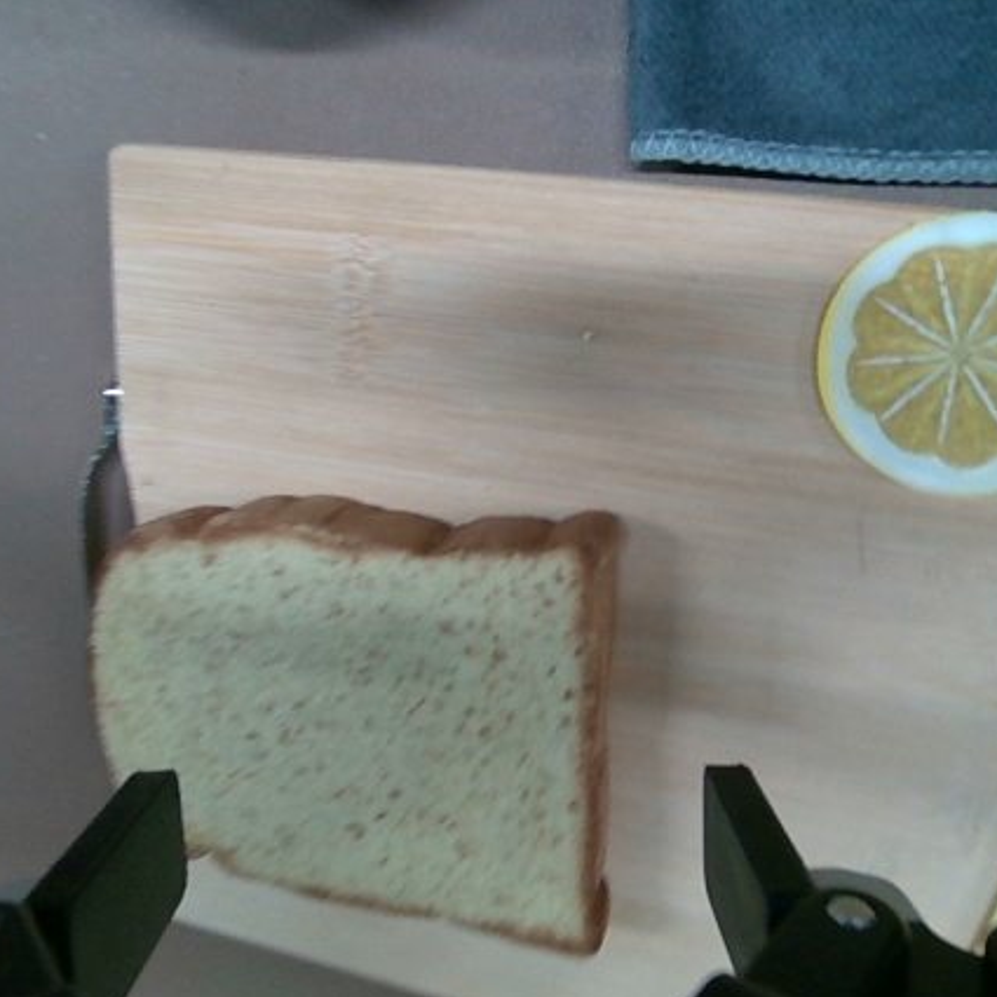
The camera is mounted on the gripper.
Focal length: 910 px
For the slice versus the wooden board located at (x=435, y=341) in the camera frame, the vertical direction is down.
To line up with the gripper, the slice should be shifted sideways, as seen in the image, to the right.
